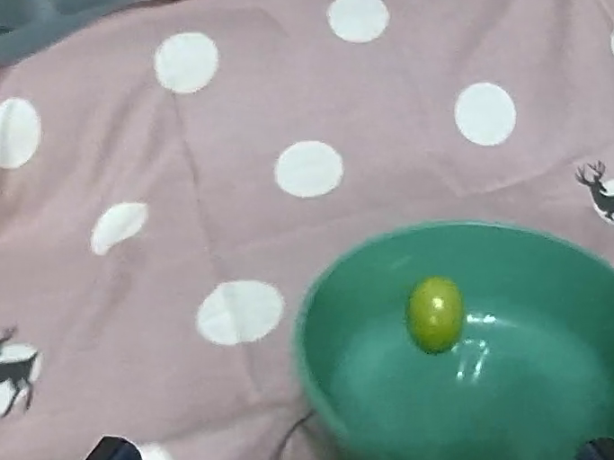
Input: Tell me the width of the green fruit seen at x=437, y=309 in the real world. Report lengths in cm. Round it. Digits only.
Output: 4
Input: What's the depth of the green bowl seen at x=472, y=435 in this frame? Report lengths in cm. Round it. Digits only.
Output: 32
